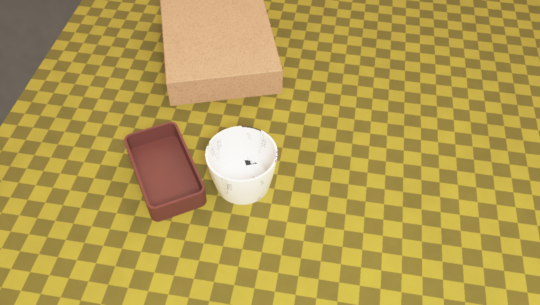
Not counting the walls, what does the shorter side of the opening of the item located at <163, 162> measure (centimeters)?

5

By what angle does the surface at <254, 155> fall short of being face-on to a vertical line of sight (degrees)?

80

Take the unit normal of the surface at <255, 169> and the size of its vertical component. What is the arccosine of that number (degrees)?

0

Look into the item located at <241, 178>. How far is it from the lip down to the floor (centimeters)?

4

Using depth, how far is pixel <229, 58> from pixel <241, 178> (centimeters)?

15

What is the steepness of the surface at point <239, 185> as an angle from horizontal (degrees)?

84

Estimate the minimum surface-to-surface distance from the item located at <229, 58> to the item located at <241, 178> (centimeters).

9

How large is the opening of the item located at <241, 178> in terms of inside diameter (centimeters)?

7

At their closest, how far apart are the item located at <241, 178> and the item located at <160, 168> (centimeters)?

1

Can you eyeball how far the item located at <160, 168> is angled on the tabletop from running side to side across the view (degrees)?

66

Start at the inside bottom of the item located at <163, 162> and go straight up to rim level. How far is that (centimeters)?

2

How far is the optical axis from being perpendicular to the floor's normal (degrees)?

51

